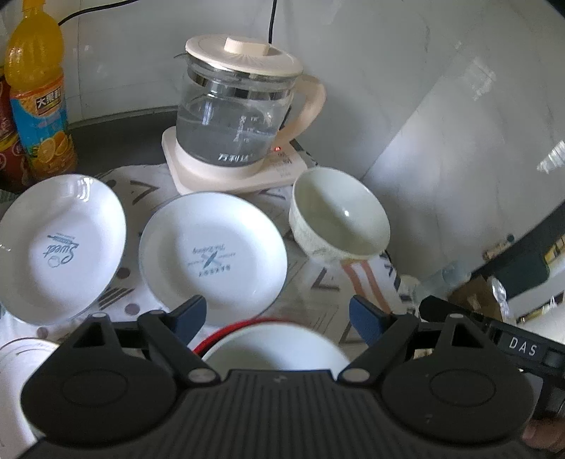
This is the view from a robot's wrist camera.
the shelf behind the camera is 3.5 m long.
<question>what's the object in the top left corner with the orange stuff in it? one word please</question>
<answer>bottle</answer>
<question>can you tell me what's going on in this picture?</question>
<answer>a black gripper hangs over a table with white dishes, a bottle of orange drink and a glass kettle on it.</answer>
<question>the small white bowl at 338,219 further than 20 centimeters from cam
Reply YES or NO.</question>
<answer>YES</answer>
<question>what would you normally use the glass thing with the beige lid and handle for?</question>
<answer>heating or pouring water</answer>
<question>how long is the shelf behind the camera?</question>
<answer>the shelf behind the camera is 3.5 m long.</answer>
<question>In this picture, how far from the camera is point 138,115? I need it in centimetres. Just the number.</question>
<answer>36.2</answer>
